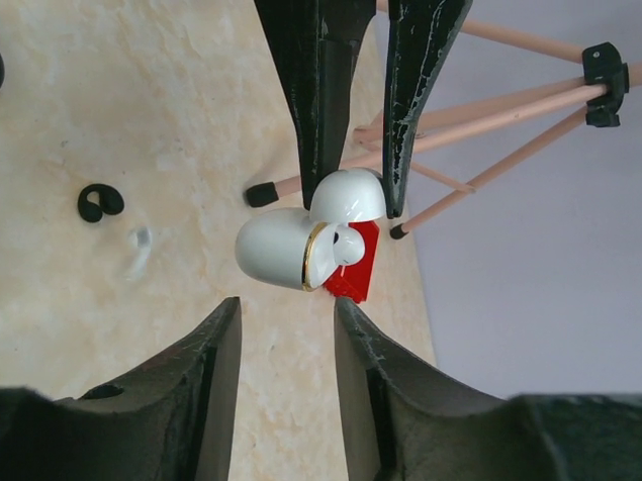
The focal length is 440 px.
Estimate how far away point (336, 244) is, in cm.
14.0
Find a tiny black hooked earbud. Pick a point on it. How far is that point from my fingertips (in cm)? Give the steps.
Where the fingertips would meet: pixel (288, 306), depth ≈ 14.9 cm
Tiny black hooked earbud: pixel (111, 202), depth ≈ 26.7 cm
Ahead = object depth − fingertip depth = 26.7 − 14.9 = 11.8 cm
Right of the fingertips ≈ -11.2 cm
Down from the fingertips ≈ -4.7 cm
Total distance = √(ahead² + right² + down²) = √(11.8² + (-11.2)² + (-4.7)²) = 16.9 cm
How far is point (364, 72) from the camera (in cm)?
61.1
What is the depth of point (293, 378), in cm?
42.7
